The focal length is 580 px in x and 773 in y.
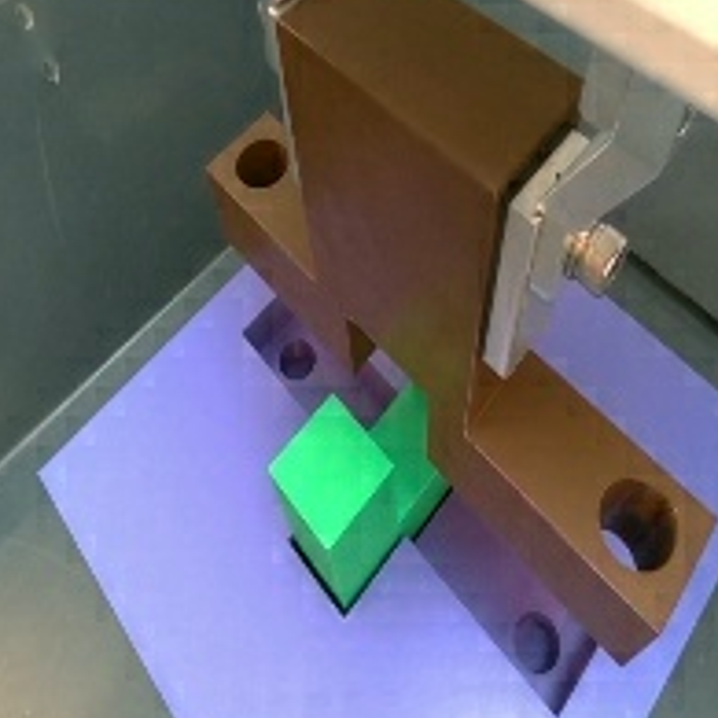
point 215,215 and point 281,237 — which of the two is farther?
point 215,215

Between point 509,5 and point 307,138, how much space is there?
0.922 feet

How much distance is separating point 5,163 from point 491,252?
0.260m

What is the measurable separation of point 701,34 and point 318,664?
0.199m

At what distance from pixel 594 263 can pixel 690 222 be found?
10.33 inches

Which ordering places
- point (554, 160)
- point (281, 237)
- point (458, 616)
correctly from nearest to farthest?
point (554, 160) → point (281, 237) → point (458, 616)

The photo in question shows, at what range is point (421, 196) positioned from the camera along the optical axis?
11.8 cm

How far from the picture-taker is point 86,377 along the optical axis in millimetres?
336

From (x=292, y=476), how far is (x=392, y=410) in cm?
6.7

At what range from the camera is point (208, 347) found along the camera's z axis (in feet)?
0.906

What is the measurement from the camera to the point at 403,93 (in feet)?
0.371

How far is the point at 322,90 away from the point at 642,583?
11.8 centimetres

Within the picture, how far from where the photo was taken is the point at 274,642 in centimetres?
22.1

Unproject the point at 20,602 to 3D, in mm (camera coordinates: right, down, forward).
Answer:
(-167, 90, 287)

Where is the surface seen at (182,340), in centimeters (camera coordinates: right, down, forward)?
(-8.5, -0.7, 27.9)

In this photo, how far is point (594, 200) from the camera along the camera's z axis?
0.330 feet

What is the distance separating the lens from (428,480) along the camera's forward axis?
23.2 centimetres

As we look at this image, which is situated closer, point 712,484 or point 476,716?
point 476,716

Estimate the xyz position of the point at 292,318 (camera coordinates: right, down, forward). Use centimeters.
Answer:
(-3.5, -1.6, 30.4)

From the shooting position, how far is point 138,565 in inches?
9.30

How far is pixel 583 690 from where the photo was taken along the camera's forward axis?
0.674 feet

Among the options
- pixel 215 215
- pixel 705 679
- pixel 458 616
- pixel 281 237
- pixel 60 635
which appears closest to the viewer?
pixel 281 237

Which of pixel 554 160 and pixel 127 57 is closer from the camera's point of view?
pixel 554 160
